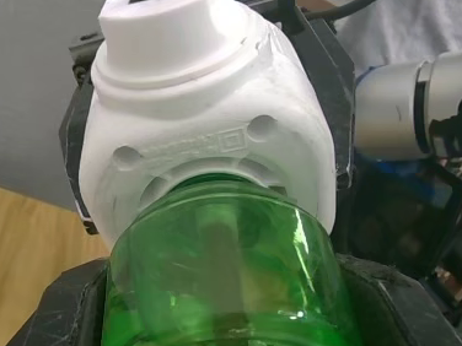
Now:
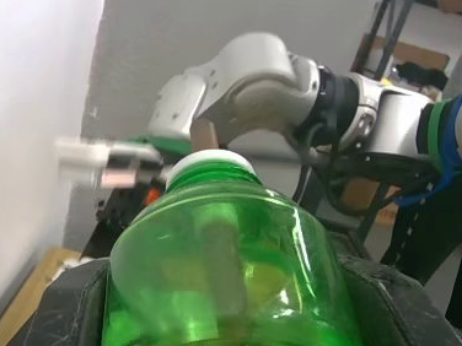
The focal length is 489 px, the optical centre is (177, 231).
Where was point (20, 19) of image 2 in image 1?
out of view
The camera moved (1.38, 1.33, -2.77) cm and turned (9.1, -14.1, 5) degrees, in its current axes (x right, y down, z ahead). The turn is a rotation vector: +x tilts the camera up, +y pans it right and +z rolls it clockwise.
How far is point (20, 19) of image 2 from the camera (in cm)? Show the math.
Same point in image 1: out of view, so can't triangulate
Depth by eye ≈ 39.3 cm
